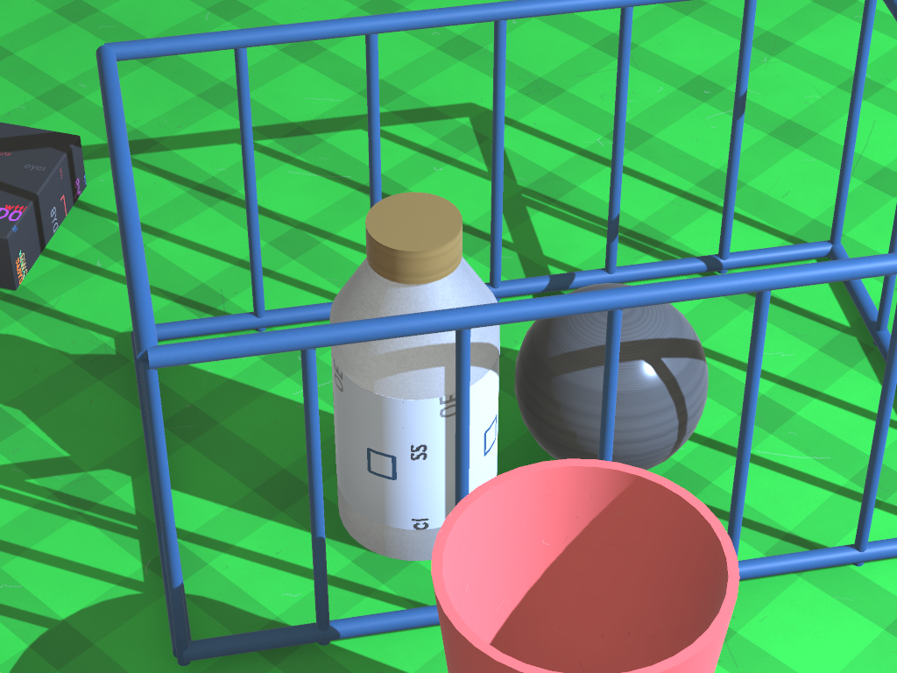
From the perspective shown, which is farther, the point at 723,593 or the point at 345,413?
the point at 345,413

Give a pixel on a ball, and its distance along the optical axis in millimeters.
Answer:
[644,389], 719 millimeters

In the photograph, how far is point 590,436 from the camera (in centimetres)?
72.5

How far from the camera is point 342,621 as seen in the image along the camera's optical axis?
0.701 m

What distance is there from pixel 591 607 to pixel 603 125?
0.333m

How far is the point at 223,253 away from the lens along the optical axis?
85.8 cm

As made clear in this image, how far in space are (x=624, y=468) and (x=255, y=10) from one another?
1.470 ft

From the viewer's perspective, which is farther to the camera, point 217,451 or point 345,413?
point 217,451

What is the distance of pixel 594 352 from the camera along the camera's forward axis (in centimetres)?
72.0

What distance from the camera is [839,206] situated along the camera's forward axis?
0.838m

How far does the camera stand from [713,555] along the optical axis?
0.593 m

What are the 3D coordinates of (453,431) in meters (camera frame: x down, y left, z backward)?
(0.030, -0.002, -0.697)

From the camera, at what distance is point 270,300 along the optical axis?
32.91 inches

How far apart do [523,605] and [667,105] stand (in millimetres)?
357

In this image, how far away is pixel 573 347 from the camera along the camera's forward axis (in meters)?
0.723

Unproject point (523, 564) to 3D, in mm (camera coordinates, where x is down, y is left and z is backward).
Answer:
(66, -22, -626)

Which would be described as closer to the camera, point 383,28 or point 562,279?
point 383,28

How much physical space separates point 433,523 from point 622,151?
0.549 ft
